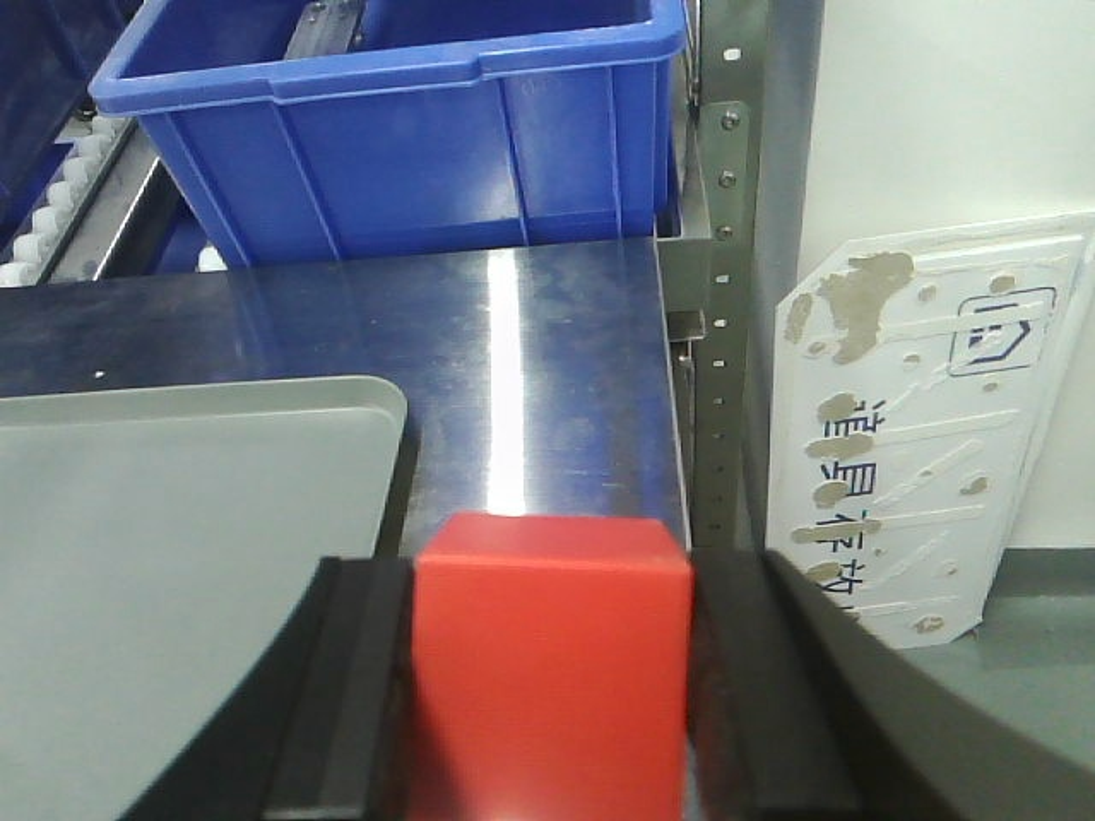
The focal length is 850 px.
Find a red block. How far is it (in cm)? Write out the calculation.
Position in the image: (550, 649)
Edge pixels: (414, 666), (684, 671)
Apparent size = sqrt((684 - 414)**2 + (671 - 666)**2) = 270 px
Actual size ~ 3.2 cm
Depth = focal length * actual size / apparent size = 850 * 3.2 / 270 = 10.1 cm
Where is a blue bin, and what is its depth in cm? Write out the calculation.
Position in the image: (485, 124)
Edge pixels: (147, 132), (668, 132)
Apparent size = 668 - 147 = 521 px
Actual size ~ 31.4 cm
Depth = focal length * actual size / apparent size = 850 * 31.4 / 521 = 51.2 cm
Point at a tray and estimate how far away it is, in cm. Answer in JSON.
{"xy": [168, 513], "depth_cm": 42.5}
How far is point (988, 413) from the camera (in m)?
0.94
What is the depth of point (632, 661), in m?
0.10
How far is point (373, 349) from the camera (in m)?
0.51
